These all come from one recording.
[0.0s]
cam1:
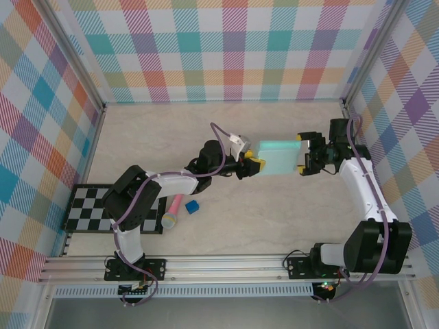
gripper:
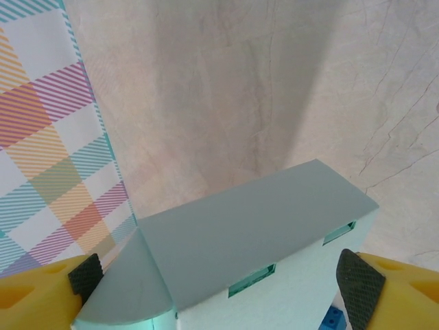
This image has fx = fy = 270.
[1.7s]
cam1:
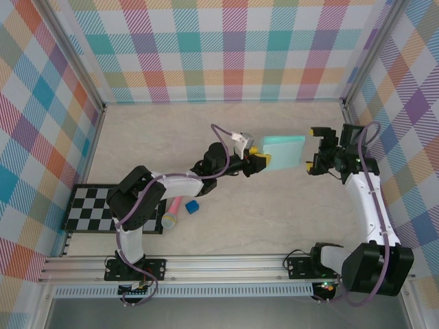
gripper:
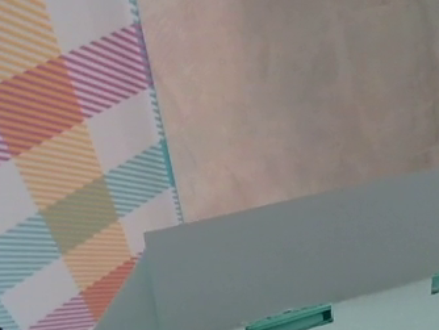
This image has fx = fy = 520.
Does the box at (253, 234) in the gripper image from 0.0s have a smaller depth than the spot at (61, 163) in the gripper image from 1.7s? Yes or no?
Yes
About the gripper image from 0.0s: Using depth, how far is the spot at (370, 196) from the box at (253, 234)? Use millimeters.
196 mm
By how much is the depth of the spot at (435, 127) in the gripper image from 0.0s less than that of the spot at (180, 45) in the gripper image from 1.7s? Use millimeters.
311 mm
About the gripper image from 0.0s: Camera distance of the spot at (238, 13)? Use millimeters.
226 mm
